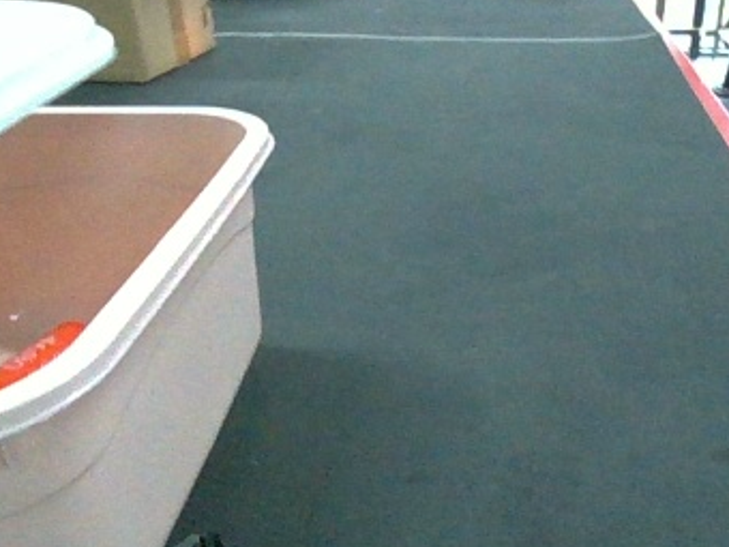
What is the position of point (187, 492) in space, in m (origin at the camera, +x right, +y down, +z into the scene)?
(-0.086, 0.108, 0.430)

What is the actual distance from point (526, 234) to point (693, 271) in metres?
0.151

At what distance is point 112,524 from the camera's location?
13.20 inches

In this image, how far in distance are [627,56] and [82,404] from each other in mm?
1269

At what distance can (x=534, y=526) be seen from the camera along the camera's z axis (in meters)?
0.403

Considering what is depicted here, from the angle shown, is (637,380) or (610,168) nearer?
(637,380)

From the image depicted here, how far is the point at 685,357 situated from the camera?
0.540 m

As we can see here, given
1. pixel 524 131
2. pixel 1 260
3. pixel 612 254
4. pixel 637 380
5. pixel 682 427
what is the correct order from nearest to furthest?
pixel 682 427 → pixel 637 380 → pixel 1 260 → pixel 612 254 → pixel 524 131

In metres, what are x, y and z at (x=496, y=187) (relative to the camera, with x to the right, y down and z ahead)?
(0.132, -0.084, 0.857)

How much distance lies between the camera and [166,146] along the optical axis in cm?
54.2

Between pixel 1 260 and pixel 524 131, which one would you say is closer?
pixel 1 260

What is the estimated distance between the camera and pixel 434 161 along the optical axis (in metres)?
0.942

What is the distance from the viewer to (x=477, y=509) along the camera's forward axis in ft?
1.374

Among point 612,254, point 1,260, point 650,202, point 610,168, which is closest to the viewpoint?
point 1,260

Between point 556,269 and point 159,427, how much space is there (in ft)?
1.277

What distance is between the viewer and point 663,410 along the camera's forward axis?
48.5 centimetres

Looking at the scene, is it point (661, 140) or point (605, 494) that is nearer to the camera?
point (605, 494)

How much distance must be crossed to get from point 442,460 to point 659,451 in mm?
120

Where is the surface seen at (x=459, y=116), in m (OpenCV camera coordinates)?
(0.122, -0.194, 1.095)

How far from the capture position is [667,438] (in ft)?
1.509

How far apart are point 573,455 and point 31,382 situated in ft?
0.940

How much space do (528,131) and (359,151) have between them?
0.206 m

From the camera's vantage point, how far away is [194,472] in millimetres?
440
